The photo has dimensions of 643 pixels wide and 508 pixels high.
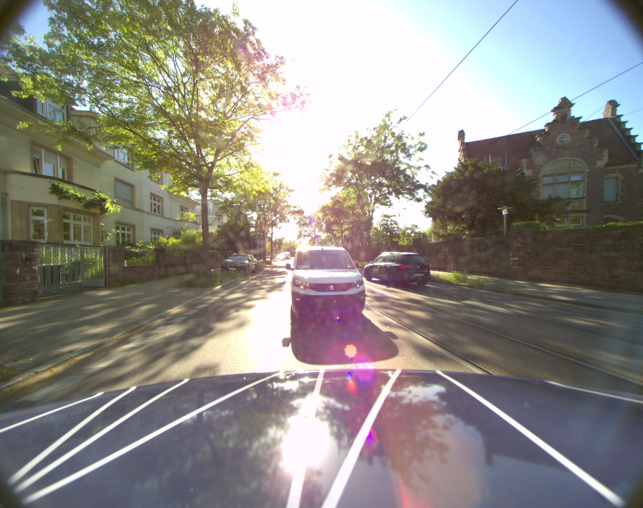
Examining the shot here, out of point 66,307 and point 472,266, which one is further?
point 472,266

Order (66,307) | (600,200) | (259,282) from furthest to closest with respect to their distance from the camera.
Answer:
1. (600,200)
2. (259,282)
3. (66,307)

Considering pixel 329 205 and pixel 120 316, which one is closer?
pixel 120 316

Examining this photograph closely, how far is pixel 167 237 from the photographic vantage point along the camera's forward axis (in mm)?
19105

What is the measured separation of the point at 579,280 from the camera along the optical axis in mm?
8732

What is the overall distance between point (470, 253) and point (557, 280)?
480cm

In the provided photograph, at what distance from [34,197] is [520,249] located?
23016mm

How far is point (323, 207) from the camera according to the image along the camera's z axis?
3221cm

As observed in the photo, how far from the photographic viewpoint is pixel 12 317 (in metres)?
5.62

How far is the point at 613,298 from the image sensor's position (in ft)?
24.3

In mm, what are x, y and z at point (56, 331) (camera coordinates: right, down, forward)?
(-5685, 1595, 4830)

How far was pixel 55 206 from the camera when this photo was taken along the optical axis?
36.0 ft

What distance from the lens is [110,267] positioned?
31.5 ft

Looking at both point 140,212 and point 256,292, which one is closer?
point 256,292

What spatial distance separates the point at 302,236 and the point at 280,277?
62.4m

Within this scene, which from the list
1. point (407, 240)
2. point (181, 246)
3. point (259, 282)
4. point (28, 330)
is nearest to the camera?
point (28, 330)

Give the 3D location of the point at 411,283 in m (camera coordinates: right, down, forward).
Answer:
(3.70, 1.12, 9.44)

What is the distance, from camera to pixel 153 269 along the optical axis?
40.6 ft

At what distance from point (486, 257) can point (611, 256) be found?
5.19m

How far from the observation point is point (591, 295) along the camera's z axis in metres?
7.98

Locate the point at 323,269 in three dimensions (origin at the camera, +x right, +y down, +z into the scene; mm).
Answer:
(21, 411, 7040)

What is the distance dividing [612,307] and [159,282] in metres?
18.0

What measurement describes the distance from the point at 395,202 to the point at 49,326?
2486 centimetres
